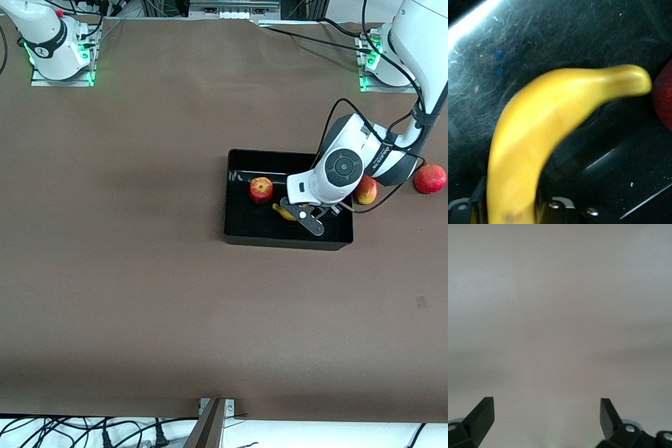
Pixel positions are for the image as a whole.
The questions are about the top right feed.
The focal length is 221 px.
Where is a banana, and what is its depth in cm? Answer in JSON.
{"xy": [533, 137], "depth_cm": 12.2}
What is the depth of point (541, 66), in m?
0.150
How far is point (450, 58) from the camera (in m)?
0.143
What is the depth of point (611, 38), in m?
0.150
